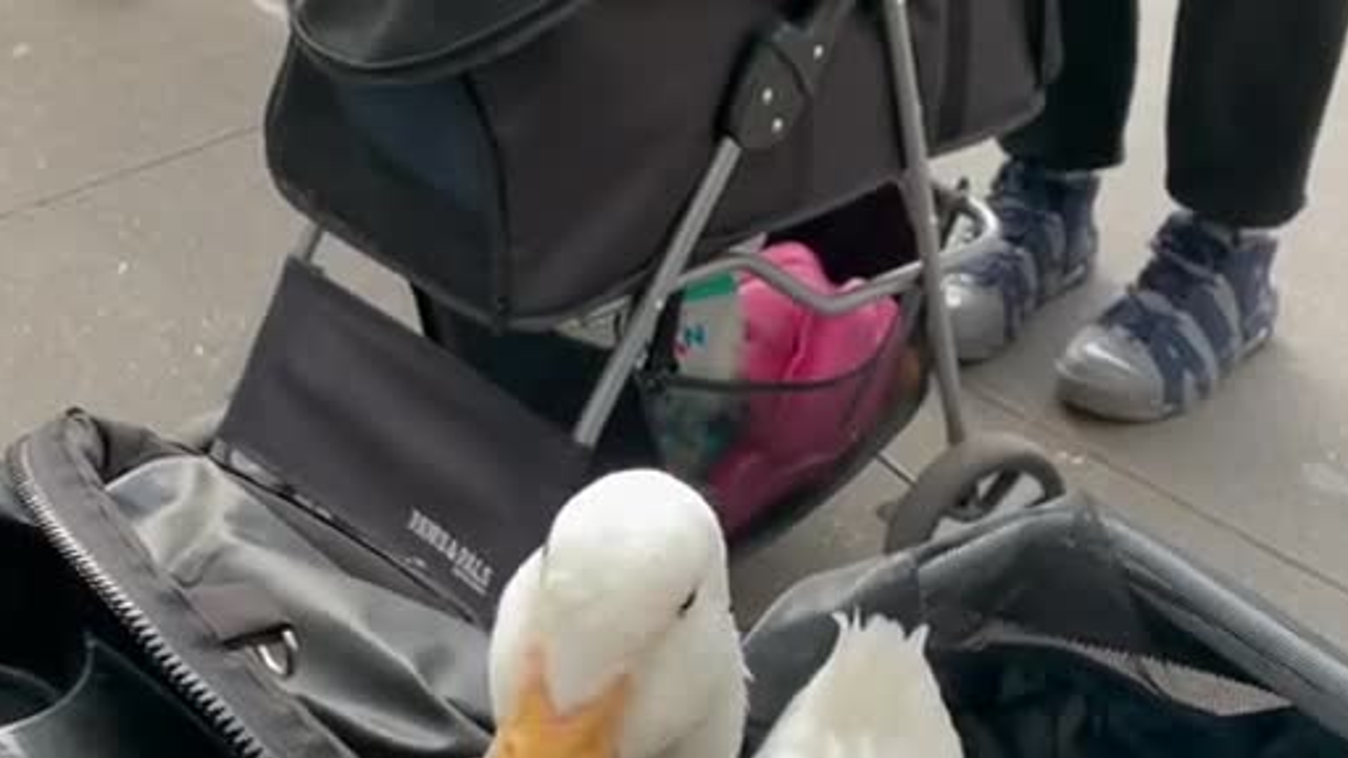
Any idea how wide the blue and white sneaker at 1175,325 is? -> About 0.12 m.
In this image, which is closer: the black zipper teeth at 201,688 or the blue and white sneaker at 1175,325? -> The black zipper teeth is nearer.
the depth at the pink bag at 804,390? -> Its depth is about 2.86 m.
